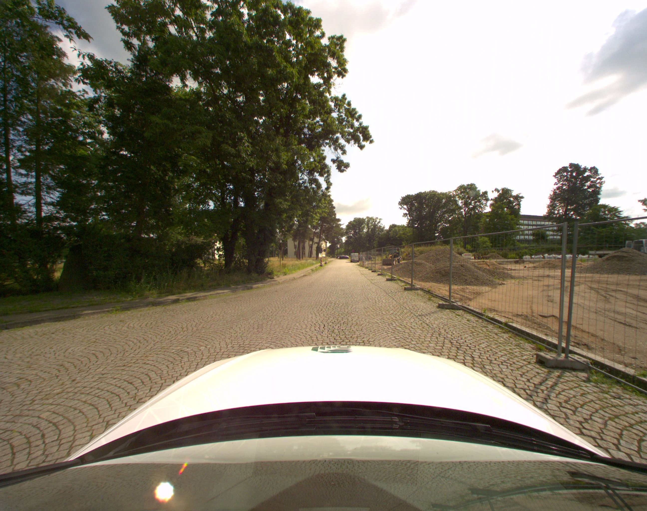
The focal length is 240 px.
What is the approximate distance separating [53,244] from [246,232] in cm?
888

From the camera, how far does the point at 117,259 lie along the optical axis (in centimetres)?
1159

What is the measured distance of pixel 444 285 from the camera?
13.5 m

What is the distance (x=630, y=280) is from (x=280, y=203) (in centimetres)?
2087

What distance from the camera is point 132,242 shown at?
40.5ft

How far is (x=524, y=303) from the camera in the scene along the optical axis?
29.0 ft

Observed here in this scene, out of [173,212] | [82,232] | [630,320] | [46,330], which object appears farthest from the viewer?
[173,212]

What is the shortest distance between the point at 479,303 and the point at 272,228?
1374 cm

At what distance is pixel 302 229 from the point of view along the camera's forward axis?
5976 cm

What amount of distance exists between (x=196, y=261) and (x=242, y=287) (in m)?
3.50

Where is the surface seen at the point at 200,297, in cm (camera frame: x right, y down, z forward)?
(-544, 182, 1036)

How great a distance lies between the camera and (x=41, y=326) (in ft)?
20.4

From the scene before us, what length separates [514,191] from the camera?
7503 cm

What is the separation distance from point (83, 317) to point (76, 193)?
8.16 metres

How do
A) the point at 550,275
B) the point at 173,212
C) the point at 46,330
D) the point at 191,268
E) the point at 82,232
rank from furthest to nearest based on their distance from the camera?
the point at 550,275, the point at 173,212, the point at 191,268, the point at 82,232, the point at 46,330

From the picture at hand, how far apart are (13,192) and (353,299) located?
15764mm

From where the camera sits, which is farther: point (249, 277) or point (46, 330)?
point (249, 277)

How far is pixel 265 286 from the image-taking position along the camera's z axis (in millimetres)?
12869

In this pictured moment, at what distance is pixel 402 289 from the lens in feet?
33.6

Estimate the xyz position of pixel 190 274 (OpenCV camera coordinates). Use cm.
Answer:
(-777, 114, 1363)

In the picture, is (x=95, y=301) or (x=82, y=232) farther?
(x=82, y=232)

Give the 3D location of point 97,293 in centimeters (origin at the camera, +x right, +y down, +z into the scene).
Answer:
(-1025, 172, 1076)

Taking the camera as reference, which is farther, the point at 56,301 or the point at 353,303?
the point at 56,301
